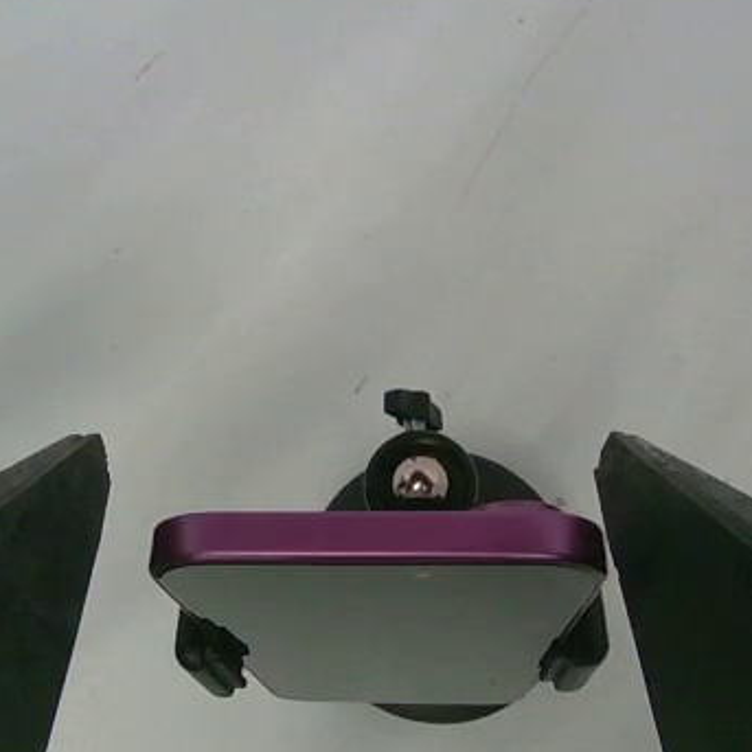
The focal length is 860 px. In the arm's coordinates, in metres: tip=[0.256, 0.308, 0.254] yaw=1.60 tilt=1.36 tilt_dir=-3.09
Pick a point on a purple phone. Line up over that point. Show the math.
Purple phone: at (382, 606)
Going straight down, the gripper lands at: (434, 653)
Offset right in the image ≈ 0.004 m
Offset up in the image ≈ -0.024 m, after correcting for the viewing angle (in raw pixels, the point is above the landing spot)
Image right, in the arm's axes = (cos(yaw), sin(yaw)) = (cos(1.60), sin(1.60)) = (-0.029, 1.000)
Image up, in the arm's axes = (-sin(yaw), cos(yaw)) = (-1.000, -0.029)
Move = offset right · image right + offset up · image up = 0.004 · (-0.029, 1.000) + (-0.024) · (-1.000, -0.029) = (0.024, 0.005) m
New position = tip + move = (0.256, 0.308) + (0.024, 0.005) = (0.280, 0.313) m
Length of the move = √(0.024² + 0.005²) = 0.025 m
Lined up to begin with (within 0.02 m)? 0.025 ≥ 0.02, so no
